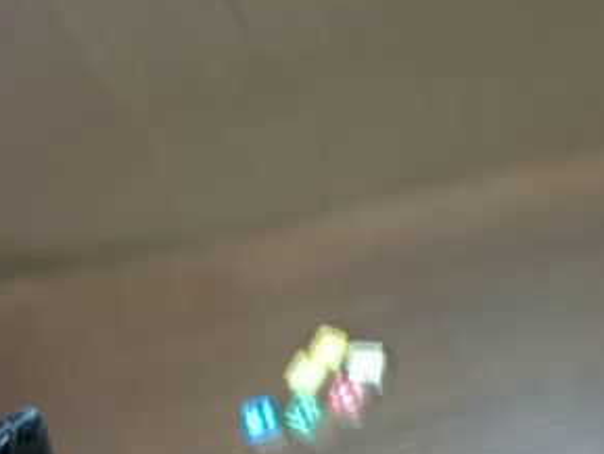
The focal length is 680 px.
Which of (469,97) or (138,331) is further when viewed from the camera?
(138,331)

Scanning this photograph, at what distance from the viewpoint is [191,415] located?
67.9cm

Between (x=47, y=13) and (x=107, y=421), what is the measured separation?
39.4 centimetres

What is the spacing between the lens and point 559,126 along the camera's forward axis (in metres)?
0.678

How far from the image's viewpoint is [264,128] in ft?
2.276

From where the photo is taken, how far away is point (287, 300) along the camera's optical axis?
721 millimetres

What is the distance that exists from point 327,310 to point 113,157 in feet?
0.902

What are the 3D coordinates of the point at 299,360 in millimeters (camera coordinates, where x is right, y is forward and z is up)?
(0, 634, -123)

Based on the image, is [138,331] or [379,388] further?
[138,331]

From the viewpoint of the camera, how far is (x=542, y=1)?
1.858 feet

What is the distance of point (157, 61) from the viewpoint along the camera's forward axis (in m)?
0.634

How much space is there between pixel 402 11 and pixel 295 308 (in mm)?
316

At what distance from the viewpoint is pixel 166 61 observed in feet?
2.078

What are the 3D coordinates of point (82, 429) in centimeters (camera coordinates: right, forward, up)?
(-21.7, 71.4, -20.3)

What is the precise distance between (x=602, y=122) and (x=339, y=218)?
0.988 ft

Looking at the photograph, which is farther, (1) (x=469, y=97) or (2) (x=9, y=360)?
(2) (x=9, y=360)

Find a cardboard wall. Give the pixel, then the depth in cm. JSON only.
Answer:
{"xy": [339, 15], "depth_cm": 58.7}

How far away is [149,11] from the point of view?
592mm
